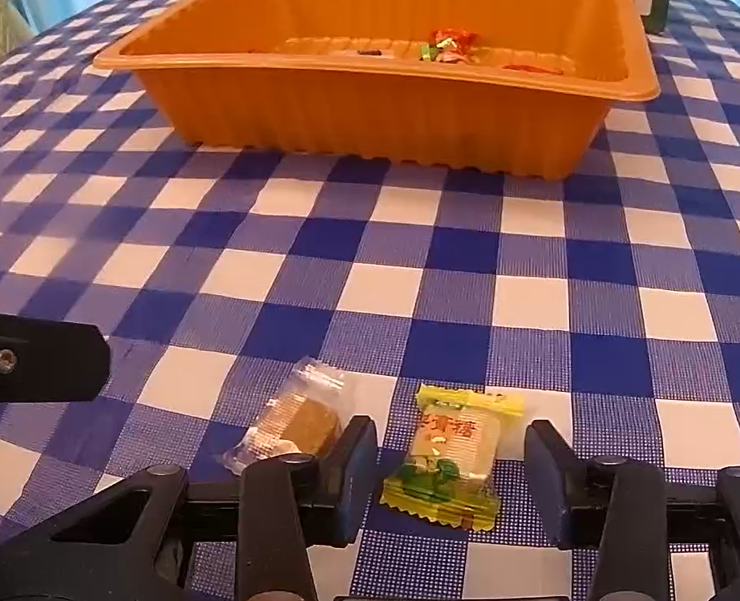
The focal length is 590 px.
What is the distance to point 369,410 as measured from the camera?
0.615 ft

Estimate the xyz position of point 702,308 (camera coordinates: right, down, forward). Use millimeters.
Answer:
(127, 4, 206)

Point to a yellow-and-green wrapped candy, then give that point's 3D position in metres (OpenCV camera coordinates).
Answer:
(453, 457), at (0.022, 0.042, 0.156)

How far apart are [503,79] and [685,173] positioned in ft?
0.420

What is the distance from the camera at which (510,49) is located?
0.392 metres

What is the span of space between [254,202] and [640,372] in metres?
0.186

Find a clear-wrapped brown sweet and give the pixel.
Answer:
(293, 425)

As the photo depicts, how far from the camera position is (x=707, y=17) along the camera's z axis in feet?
1.636

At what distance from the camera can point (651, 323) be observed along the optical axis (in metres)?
0.203

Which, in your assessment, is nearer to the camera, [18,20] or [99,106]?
[99,106]

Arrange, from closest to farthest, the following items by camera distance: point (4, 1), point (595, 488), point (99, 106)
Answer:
point (595, 488), point (99, 106), point (4, 1)

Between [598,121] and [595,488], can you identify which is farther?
[598,121]

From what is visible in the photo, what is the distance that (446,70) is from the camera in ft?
0.749

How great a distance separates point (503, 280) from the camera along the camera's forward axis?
0.747 ft

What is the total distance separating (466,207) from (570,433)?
0.124 meters

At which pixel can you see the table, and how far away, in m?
(733, 249), 0.230 m

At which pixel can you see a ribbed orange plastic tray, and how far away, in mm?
(373, 113), 270 mm

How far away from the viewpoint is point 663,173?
27.8 centimetres

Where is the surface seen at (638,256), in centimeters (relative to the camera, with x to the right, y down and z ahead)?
(11.1, -1.8, 23.1)

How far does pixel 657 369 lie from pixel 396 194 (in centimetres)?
14.3

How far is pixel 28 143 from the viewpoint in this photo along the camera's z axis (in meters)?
0.360
